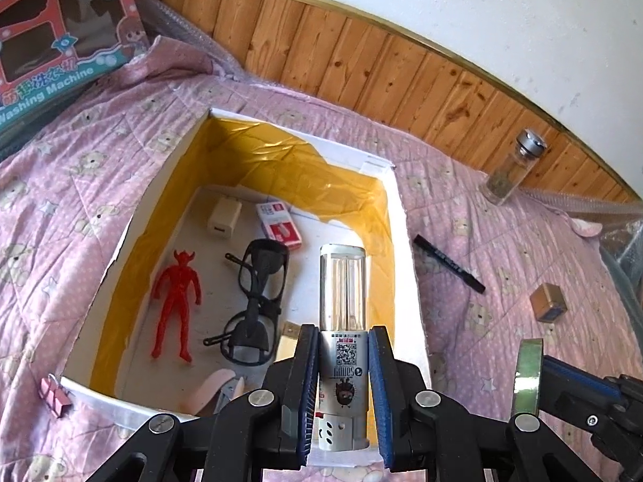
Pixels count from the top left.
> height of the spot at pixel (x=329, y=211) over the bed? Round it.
around 2 cm
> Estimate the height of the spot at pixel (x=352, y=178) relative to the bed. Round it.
around 8 cm
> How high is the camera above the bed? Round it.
around 30 cm
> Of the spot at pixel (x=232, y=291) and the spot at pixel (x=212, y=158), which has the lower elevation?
the spot at pixel (x=232, y=291)
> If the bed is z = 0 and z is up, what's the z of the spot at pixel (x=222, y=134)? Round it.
around 9 cm
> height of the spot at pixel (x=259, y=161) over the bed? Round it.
around 7 cm
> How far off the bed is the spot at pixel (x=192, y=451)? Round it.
around 21 cm
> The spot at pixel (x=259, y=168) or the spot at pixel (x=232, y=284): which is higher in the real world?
the spot at pixel (x=259, y=168)
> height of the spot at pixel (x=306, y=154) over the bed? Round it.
around 9 cm
